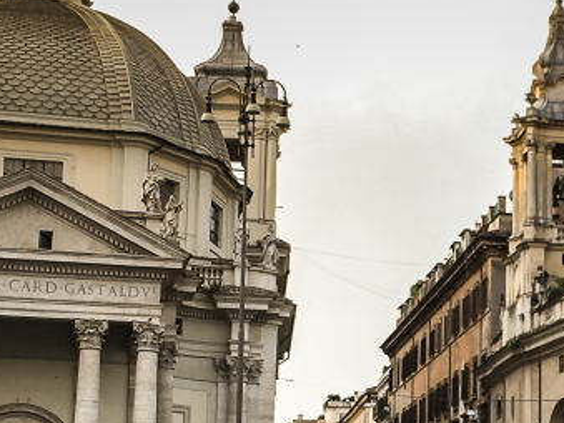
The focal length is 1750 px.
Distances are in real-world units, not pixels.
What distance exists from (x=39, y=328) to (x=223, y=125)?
15.6 meters

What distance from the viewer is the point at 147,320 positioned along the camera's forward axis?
47765mm

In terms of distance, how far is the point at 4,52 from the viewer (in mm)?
53864

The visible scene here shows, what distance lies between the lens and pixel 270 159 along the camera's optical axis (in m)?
60.0

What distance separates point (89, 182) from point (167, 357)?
6.56m

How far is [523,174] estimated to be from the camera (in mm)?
66856

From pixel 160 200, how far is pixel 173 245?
12.7 ft

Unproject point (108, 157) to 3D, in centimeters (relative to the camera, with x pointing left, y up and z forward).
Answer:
(513, 160, 5320)

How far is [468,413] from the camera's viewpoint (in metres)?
71.1

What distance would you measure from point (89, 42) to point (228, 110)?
9.35 meters

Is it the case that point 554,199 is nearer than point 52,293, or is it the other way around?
point 52,293

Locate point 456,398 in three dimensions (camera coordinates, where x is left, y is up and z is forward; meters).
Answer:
(-7.83, -8.42, 78.12)

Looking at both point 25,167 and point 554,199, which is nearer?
point 25,167

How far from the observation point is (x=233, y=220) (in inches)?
2311

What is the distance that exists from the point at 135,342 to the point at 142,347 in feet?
0.89

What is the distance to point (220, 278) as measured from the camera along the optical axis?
52668 millimetres

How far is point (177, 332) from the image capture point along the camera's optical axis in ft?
169

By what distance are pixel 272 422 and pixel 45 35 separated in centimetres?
1370

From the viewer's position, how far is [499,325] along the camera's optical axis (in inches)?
2792

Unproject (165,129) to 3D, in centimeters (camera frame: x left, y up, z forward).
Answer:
(353, 251, 5432)
